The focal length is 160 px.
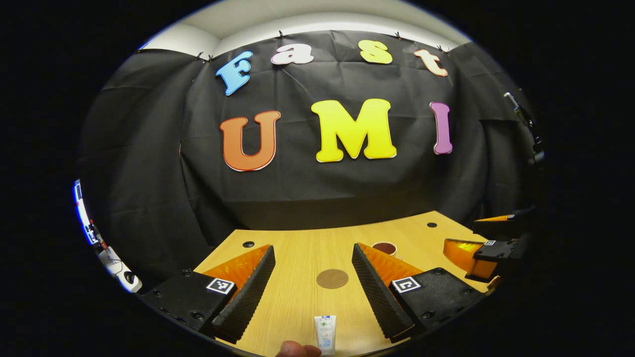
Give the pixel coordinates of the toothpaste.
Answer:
(325, 334)

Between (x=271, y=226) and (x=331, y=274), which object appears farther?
(x=271, y=226)

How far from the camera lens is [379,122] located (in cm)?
58.6

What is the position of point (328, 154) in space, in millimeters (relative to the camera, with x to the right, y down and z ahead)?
(48, -132, 632)

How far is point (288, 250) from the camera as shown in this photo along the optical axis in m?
0.518

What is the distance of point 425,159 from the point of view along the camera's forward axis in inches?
23.31

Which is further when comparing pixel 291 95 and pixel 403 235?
pixel 291 95

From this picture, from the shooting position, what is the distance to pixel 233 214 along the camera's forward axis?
0.663 metres

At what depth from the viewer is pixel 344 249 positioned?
506 mm

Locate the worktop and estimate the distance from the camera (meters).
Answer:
(297,297), 0.295 meters

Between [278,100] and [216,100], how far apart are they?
34.9 centimetres

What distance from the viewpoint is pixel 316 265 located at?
1.412 feet

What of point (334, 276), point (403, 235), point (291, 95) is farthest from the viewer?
point (291, 95)

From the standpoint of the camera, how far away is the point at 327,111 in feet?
1.956

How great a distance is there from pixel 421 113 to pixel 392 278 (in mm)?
783

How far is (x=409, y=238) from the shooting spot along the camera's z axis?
1.640 feet

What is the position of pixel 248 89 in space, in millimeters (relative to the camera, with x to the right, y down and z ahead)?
(-327, -518, 591)

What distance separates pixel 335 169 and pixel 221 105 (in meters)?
0.667

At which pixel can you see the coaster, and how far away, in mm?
(332, 278), 363 mm

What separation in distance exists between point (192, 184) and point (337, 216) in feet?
2.363
